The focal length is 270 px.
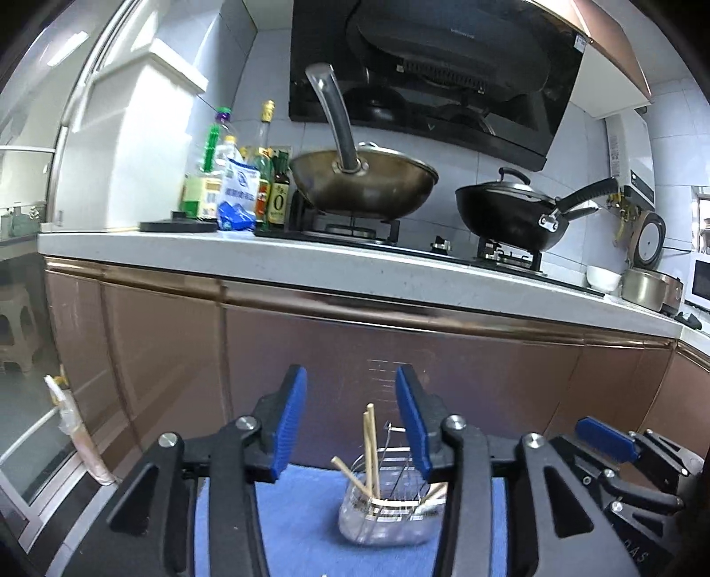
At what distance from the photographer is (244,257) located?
29.0 centimetres

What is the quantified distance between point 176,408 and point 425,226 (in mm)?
825

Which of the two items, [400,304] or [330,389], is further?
[330,389]

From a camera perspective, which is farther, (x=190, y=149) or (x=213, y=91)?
(x=213, y=91)

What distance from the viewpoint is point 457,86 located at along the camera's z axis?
563 millimetres

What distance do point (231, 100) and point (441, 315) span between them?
3.166 ft

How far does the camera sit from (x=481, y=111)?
24.50 inches

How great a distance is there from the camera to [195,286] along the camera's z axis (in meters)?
0.306

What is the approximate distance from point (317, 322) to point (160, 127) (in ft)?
1.553

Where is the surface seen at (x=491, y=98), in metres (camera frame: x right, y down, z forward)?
(0.419, -0.598, 0.568)

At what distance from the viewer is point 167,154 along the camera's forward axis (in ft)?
1.264

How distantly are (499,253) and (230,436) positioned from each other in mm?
656

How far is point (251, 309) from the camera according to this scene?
312 mm

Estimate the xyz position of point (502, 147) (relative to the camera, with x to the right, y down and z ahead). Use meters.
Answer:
(0.497, -0.498, 0.696)

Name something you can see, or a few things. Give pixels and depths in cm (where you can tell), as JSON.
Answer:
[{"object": "black pan", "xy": [510, 218], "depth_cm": 49.8}, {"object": "clear utensil holder", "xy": [385, 517]}, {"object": "white counter", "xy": [311, 266], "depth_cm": 29.2}, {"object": "steel wok", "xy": [361, 183], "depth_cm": 45.4}, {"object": "blue towel", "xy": [301, 532]}]

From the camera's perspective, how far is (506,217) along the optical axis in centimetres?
50.3

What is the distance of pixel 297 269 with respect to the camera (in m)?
0.293

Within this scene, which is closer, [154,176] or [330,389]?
[330,389]
